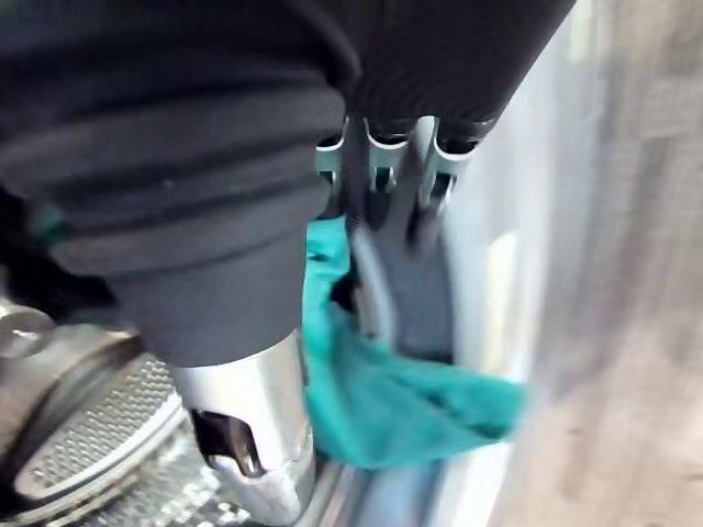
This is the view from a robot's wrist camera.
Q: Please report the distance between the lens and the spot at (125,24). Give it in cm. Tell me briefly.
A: The z-distance from the camera to the spot at (125,24) is 4.3 cm.
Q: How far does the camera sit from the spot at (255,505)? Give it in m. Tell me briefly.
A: The distance from the camera to the spot at (255,505) is 0.081 m.
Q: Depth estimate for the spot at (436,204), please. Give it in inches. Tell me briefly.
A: The camera sees the spot at (436,204) at a depth of 5.7 in.
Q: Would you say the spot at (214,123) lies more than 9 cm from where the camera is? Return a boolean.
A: false
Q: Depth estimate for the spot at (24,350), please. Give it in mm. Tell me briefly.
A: The spot at (24,350) lies at roughly 196 mm from the camera.
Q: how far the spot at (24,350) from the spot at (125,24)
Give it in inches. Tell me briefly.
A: The Euclidean distance from the spot at (24,350) to the spot at (125,24) measures 9.3 in.
